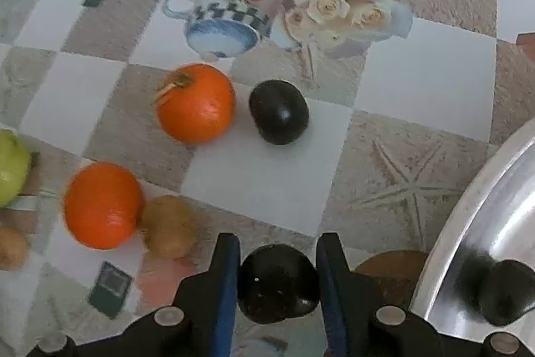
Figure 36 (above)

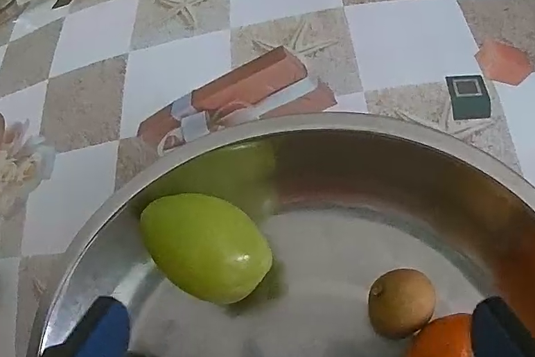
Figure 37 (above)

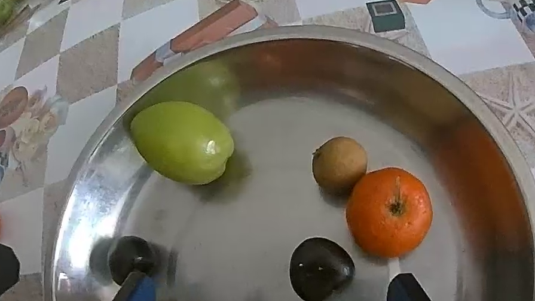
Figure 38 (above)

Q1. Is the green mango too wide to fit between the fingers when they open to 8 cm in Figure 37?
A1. nope

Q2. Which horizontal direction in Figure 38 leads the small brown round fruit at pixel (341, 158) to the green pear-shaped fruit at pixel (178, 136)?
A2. left

